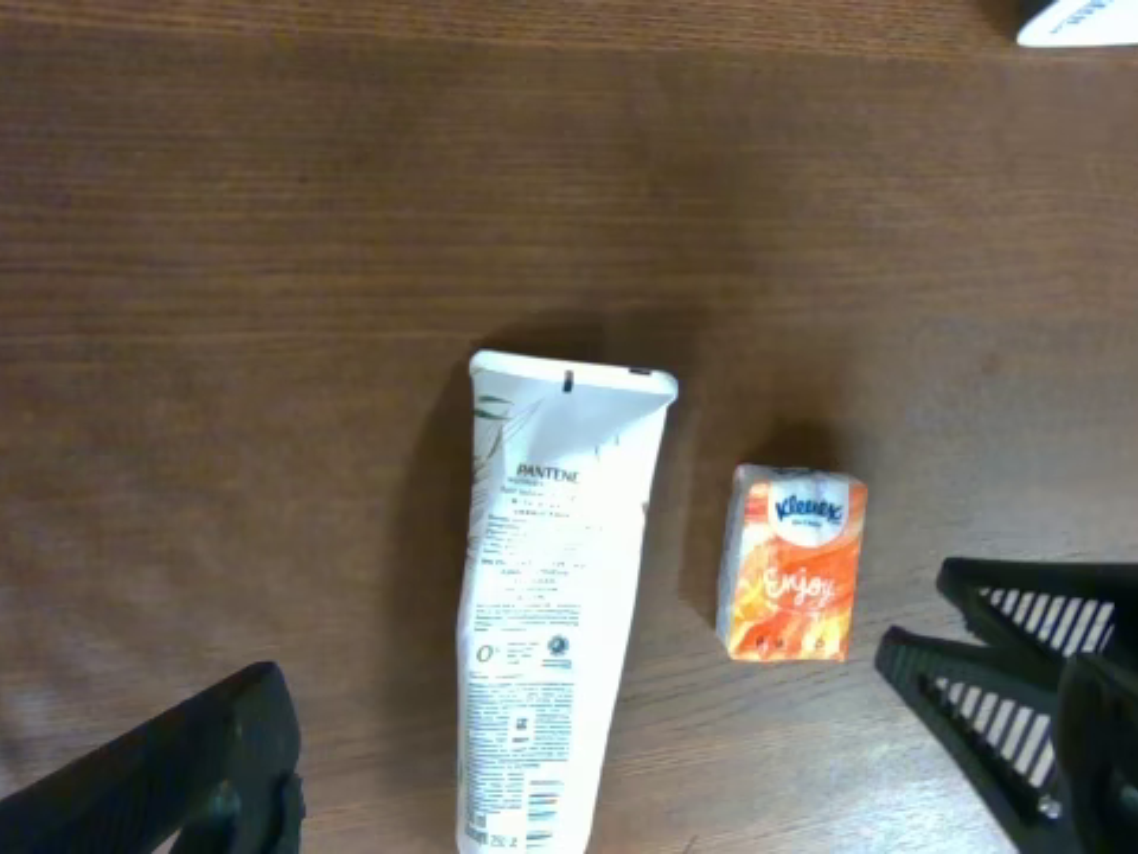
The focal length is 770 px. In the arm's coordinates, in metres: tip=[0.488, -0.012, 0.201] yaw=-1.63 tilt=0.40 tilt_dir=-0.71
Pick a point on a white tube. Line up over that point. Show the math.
White tube: at (570, 416)
Spot straight below the gripper: (547, 456)
Error right in the picture ≈ 0.008 m
Error up in the picture ≈ 0.014 m
Picture right, in the arm's axes = (cos(yaw), sin(yaw)) = (cos(-1.63), sin(-1.63)) = (-0.059, -0.998)
Picture up, in the arm's axes = (-sin(yaw), cos(yaw)) = (0.998, -0.059)
Move = error right * picture right + error up * picture up = 0.008 * (-0.059, -0.998) + 0.014 * (0.998, -0.059) = (0.013, -0.009) m
Target = tip + move = (0.488, -0.012) + (0.013, -0.009) = (0.501, -0.021) m
Length of the move = sqrt(0.013^2 + (-0.009)^2) = 0.016 m
Lined up already (within 0.02 m)? 0.016 < 0.02, so yes
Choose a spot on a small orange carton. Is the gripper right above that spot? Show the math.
Small orange carton: at (797, 506)
Spot straight below the gripper: (547, 456)
Error right in the picture ≈ 0.097 m
Error up in the picture ≈ -0.023 m
Picture right, in the arm's axes = (cos(yaw), sin(yaw)) = (cos(-1.63), sin(-1.63)) = (-0.059, -0.998)
Picture up, in the arm's axes = (-sin(yaw), cos(yaw)) = (0.998, -0.059)
Move = error right * picture right + error up * picture up = 0.097 * (-0.059, -0.998) + (-0.023) * (0.998, -0.059) = (-0.029, -0.095) m
Target = tip + move = (0.488, -0.012) + (-0.029, -0.095) = (0.459, -0.107) m
Length of the move = sqrt((-0.029)^2 + (-0.095)^2) = 0.099 m
Lined up (within 0.02 m)? 0.099 >= 0.02, so no
